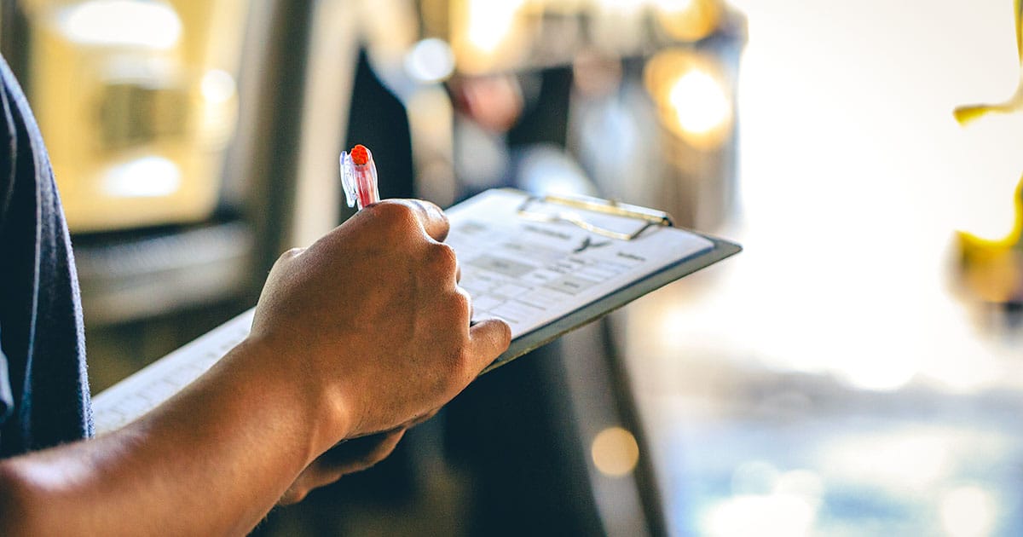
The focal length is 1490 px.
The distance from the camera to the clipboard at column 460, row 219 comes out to 68.7 centimetres.
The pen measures 1.3 centimetres across.
